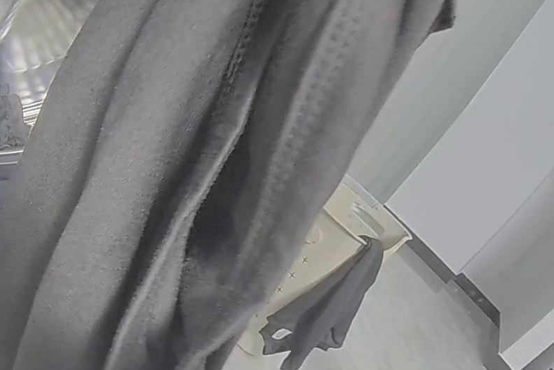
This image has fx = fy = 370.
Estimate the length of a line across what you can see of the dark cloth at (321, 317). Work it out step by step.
Real size ≈ 23.6 cm
Edge pixels: (279, 352), (379, 271)
Apparent size = √((379 − 279)² + (352 − 271)²) = 129 px
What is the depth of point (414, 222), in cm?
232.2
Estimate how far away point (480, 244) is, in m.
2.125
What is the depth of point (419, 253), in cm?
233.1
